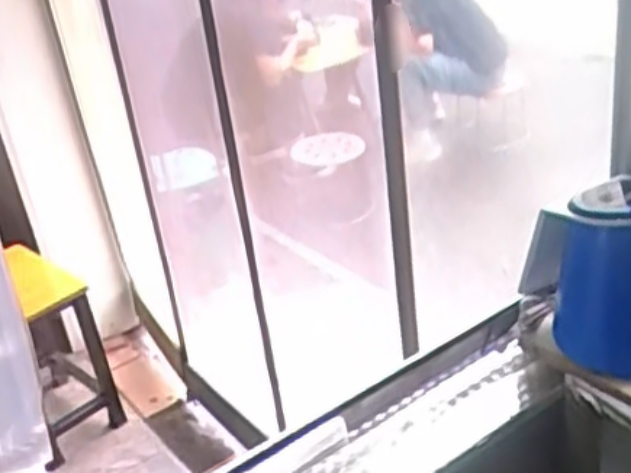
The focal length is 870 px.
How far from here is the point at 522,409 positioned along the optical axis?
0.589m

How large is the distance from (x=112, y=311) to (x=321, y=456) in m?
1.875

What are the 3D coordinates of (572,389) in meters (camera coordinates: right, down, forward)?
(0.177, 0.106, 0.595)

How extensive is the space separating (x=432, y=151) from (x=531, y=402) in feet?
7.431

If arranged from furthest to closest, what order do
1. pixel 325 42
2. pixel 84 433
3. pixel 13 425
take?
pixel 325 42 → pixel 84 433 → pixel 13 425

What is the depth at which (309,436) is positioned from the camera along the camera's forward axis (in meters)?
0.557

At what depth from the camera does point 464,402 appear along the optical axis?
0.589m

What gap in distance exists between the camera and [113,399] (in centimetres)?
212.8

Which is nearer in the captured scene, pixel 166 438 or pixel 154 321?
pixel 166 438

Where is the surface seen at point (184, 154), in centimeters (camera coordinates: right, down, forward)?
(-37.8, -23.8, 254.5)

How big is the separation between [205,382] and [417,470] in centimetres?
163.5

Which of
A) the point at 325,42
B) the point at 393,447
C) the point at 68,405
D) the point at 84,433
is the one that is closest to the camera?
the point at 393,447

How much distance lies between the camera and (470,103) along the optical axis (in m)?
2.603

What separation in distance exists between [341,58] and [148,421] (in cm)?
131.6

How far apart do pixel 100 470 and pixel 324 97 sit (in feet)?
4.366

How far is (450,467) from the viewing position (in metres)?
0.556

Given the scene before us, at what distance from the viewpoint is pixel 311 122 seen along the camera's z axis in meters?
2.725

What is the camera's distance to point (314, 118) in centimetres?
273.5

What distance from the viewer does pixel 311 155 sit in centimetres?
287.6

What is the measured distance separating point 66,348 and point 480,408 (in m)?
1.996

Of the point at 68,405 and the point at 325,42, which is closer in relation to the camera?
the point at 68,405

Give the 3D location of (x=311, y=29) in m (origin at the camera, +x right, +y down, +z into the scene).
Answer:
(-0.012, -0.585, 2.468)
